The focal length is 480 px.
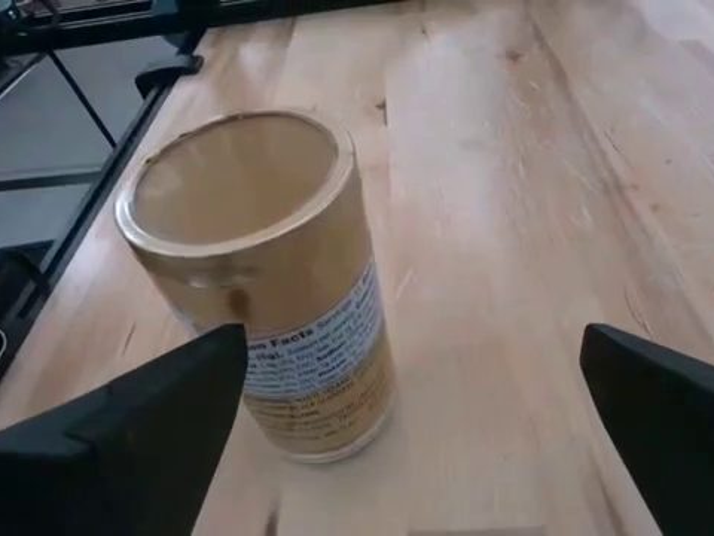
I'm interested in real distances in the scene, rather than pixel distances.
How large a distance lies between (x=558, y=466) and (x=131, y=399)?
147 mm

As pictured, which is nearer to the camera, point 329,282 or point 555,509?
point 329,282

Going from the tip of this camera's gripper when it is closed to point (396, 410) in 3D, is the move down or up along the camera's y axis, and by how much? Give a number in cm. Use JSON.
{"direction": "down", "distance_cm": 3.7}

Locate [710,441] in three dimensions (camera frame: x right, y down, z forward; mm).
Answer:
(52, 26, 69)

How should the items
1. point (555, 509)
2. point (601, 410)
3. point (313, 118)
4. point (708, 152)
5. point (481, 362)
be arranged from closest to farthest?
1. point (601, 410)
2. point (313, 118)
3. point (555, 509)
4. point (481, 362)
5. point (708, 152)

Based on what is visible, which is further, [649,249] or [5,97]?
[5,97]

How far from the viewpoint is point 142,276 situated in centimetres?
26.4

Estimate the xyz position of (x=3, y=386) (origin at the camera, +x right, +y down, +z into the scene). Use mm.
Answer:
(-162, 54, 227)

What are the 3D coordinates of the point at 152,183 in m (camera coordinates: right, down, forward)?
(-0.050, -0.021, 0.120)

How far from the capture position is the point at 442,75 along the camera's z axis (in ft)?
1.199

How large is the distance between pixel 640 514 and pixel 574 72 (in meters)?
0.298

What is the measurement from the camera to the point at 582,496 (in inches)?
6.16

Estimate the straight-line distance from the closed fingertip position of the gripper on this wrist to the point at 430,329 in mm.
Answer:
105

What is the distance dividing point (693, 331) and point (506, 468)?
3.87 inches

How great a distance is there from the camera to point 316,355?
0.424ft

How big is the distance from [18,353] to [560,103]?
1.128 ft

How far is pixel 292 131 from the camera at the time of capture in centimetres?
12.4

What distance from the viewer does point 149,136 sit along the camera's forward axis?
0.369 meters

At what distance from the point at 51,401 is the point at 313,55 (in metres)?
0.335

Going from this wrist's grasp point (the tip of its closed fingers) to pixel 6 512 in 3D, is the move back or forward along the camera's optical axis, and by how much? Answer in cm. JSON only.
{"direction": "back", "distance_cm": 6.1}

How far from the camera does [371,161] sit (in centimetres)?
30.4

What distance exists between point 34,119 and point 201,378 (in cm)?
257.4

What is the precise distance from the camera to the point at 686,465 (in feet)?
0.244

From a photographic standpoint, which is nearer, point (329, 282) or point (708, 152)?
point (329, 282)

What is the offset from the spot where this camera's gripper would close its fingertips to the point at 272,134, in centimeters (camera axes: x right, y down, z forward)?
(-3.6, -5.3, 1.8)

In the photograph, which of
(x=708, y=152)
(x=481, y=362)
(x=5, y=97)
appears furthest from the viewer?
(x=5, y=97)

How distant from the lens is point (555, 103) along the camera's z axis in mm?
317
